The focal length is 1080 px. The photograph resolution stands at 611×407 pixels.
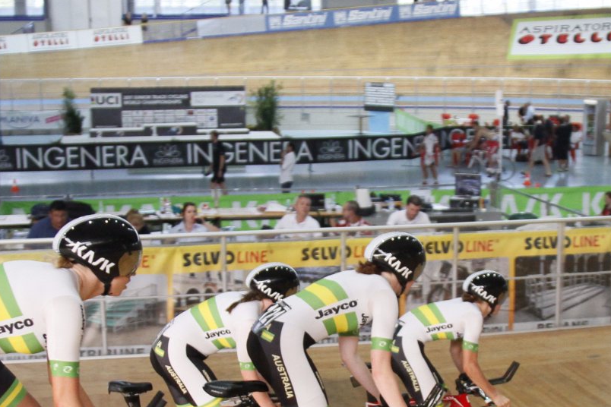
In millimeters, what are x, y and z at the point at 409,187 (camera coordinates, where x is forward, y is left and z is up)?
(20539, -1980, 287)

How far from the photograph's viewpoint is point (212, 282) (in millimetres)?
8609

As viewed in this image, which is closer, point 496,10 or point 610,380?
point 610,380

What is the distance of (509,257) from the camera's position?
8979 millimetres

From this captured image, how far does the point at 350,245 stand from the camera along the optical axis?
875 cm

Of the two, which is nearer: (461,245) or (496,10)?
(461,245)

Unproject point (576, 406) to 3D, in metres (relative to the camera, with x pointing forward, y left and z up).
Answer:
(6.83, -1.77, -1.32)

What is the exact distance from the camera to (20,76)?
37.6 m

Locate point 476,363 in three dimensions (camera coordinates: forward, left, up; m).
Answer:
(4.80, -0.77, -0.72)

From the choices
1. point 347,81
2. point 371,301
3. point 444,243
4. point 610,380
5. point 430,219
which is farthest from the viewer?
point 347,81

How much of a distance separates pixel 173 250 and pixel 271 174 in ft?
49.4

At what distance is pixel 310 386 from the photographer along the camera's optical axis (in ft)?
12.6

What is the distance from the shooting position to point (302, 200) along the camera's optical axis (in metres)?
10.6

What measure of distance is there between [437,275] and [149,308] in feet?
7.81

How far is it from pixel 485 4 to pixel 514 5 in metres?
0.97

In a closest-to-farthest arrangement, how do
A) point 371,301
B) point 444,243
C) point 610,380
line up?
point 371,301 < point 610,380 < point 444,243

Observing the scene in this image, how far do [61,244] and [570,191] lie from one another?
42.3 ft

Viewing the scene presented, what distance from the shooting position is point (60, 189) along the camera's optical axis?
20.9 meters

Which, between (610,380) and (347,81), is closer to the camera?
(610,380)

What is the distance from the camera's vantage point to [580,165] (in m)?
25.0

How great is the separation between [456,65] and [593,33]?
15.3 ft

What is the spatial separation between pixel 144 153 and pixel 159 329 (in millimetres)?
14228

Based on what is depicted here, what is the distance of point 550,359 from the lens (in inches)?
313
